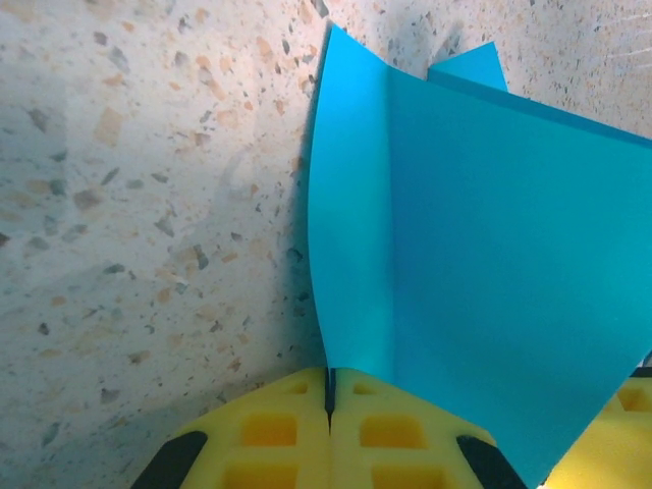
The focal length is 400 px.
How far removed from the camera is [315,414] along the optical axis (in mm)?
68

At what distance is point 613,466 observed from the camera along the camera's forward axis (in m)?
0.116

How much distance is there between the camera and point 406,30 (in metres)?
0.100

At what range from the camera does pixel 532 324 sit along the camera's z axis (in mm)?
84

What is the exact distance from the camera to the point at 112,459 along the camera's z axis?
0.224 ft

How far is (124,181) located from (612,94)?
0.854 ft

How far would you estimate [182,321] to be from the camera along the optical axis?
73 millimetres

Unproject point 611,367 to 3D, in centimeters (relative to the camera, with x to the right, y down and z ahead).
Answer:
(5.7, 2.5, 7.9)

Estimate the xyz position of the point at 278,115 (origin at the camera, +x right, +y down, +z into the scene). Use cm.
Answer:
(-0.9, -2.6, 7.9)

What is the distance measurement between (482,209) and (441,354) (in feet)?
0.126

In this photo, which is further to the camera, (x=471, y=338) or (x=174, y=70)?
(x=471, y=338)

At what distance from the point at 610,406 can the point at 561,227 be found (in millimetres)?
76

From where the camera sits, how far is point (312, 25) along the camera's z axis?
0.081 metres

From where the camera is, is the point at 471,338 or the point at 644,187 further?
the point at 471,338

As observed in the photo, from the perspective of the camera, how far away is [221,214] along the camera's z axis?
0.074 m

